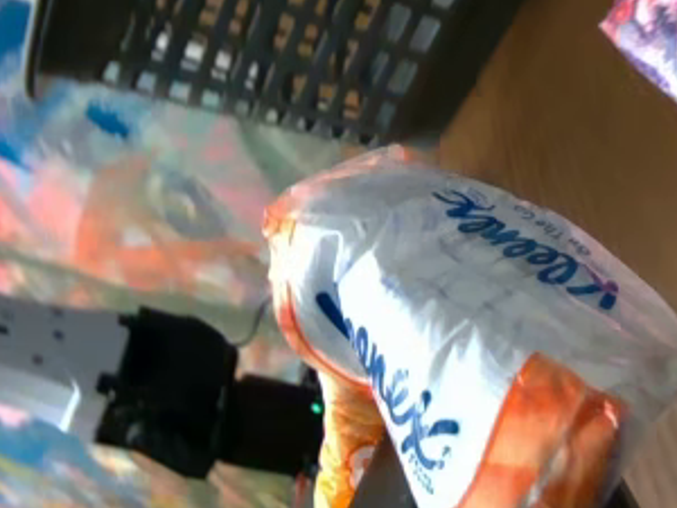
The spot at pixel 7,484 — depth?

147.0 centimeters

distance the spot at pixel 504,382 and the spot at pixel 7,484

157.8 centimeters

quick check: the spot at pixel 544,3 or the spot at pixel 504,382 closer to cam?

the spot at pixel 504,382

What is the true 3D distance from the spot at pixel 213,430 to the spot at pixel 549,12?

34.1 centimeters

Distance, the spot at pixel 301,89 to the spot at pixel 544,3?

17.8 centimeters

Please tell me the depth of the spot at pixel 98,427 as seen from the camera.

46.7 centimeters

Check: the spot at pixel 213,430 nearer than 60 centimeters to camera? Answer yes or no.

yes

